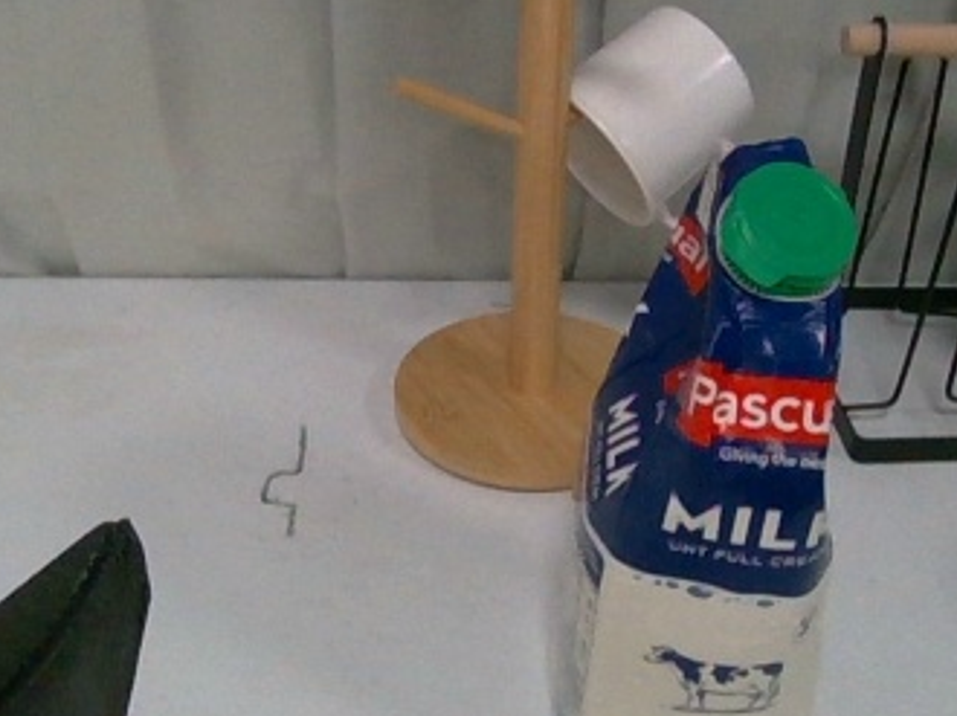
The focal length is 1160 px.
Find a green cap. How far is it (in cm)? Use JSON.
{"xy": [787, 227], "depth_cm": 26.5}
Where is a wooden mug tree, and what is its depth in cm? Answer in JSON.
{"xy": [497, 389], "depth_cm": 52.7}
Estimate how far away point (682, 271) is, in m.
0.31
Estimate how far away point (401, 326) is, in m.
0.60
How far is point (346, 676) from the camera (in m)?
0.40
